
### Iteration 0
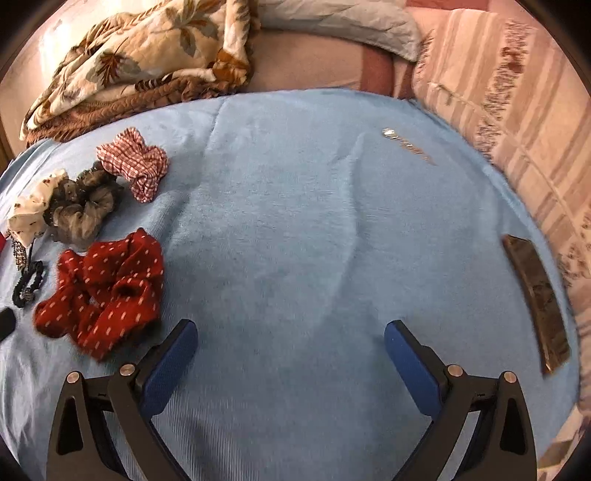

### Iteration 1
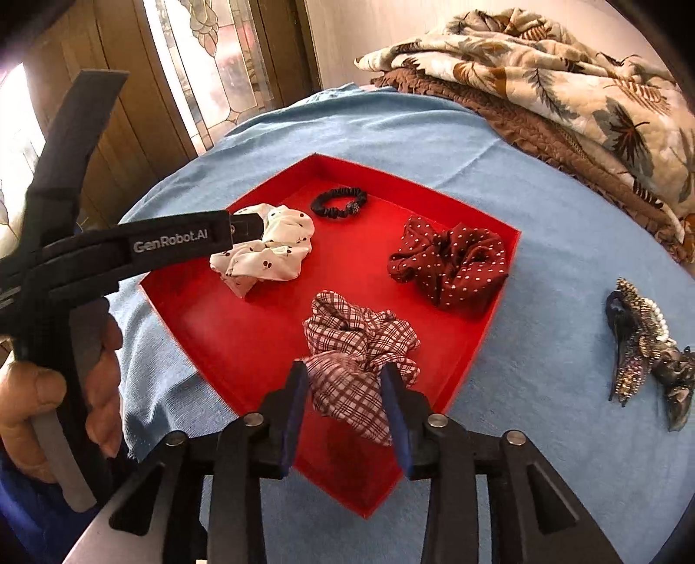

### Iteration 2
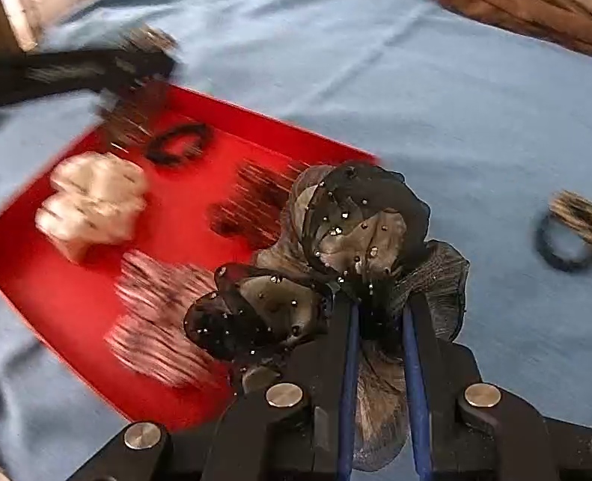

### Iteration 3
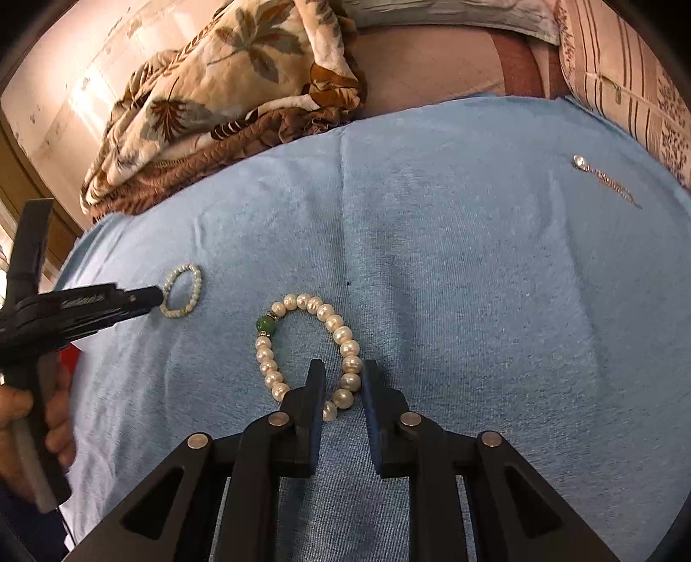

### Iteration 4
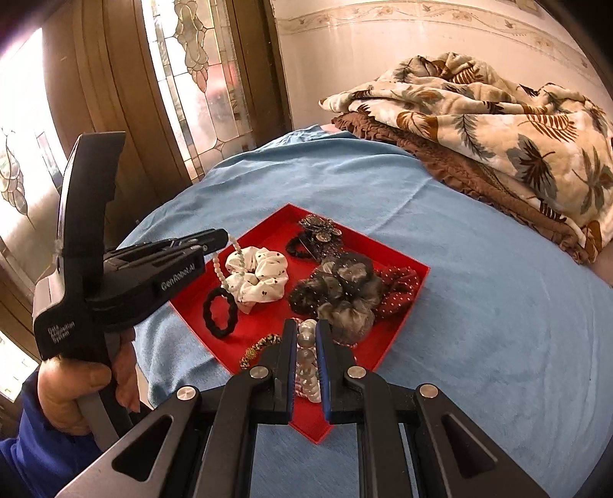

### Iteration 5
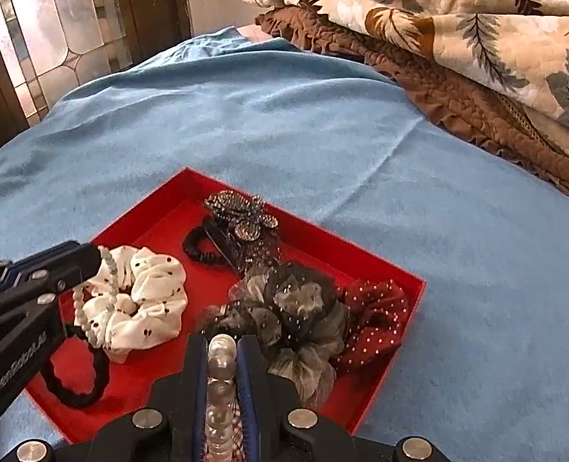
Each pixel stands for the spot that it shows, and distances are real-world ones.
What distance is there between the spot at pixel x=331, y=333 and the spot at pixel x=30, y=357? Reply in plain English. That's roughly 15.9 cm.
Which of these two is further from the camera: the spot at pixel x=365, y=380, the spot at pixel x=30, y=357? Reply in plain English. My answer is the spot at pixel x=365, y=380.
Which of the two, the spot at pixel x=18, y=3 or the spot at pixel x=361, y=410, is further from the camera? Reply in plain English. The spot at pixel x=18, y=3 is more distant.
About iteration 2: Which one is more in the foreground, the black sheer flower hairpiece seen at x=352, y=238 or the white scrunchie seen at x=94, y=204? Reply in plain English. The black sheer flower hairpiece is nearer.
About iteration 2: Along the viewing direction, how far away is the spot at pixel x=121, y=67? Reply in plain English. 17.5 cm.
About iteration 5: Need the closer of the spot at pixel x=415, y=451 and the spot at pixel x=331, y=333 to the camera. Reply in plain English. Should be the spot at pixel x=415, y=451.
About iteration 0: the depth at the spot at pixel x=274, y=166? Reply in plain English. Estimated at 19.1 cm.
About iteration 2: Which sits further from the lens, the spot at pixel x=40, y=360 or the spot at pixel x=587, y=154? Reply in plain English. the spot at pixel x=587, y=154
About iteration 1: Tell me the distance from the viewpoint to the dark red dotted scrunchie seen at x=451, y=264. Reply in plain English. About 18.0 cm from the camera.
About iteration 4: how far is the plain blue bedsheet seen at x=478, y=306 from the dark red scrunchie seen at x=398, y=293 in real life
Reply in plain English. Close to 13.4 cm.
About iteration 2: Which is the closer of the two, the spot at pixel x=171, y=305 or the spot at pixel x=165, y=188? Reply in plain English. the spot at pixel x=171, y=305
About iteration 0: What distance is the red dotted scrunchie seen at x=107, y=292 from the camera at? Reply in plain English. Approximately 8.8 cm.
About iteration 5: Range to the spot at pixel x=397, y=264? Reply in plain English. Depth: 32.2 cm.
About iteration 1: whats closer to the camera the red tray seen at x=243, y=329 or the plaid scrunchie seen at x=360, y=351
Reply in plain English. The plaid scrunchie is nearer the lens.
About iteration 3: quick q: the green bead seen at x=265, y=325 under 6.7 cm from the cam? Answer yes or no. no
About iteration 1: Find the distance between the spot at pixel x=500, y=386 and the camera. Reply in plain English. The camera is 15.1 cm from the spot at pixel x=500, y=386.
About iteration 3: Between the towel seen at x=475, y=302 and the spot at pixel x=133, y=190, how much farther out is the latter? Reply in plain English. My estimate is 29.0 cm.
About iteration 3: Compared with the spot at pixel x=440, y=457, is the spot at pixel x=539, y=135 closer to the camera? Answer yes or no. no
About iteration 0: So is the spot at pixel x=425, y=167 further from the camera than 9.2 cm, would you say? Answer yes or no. yes
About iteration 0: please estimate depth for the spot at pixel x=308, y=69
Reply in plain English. 35.9 cm or so.
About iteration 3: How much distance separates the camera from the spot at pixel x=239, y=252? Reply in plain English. Maybe 21.1 cm.
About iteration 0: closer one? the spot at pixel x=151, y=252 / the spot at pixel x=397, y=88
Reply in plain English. The spot at pixel x=151, y=252 is the nearer one.
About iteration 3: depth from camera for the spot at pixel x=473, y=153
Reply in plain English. Approximately 19.8 cm.
